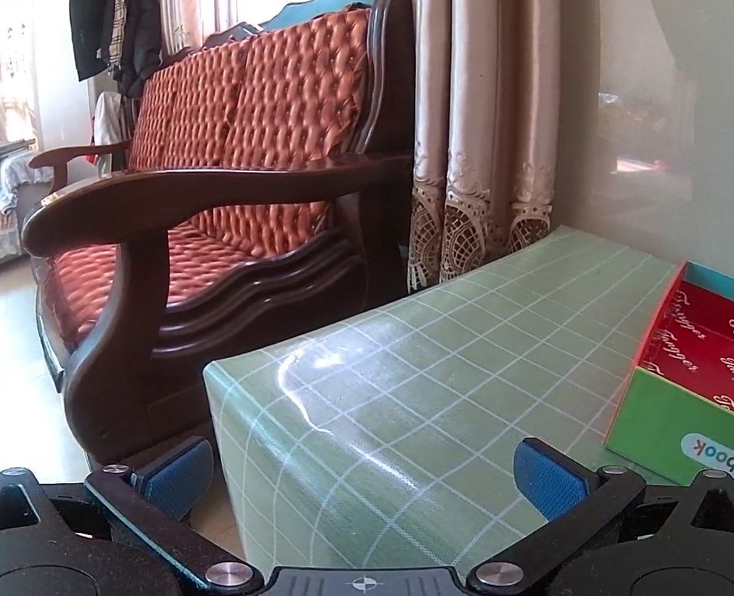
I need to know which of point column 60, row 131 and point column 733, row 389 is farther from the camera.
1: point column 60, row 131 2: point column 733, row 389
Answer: 1: point column 60, row 131
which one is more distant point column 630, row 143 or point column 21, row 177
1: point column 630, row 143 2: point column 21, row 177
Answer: 2: point column 21, row 177
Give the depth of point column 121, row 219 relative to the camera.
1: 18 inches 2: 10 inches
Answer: 1: 18 inches
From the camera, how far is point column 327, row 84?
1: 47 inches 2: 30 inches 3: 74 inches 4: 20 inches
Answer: 2: 30 inches
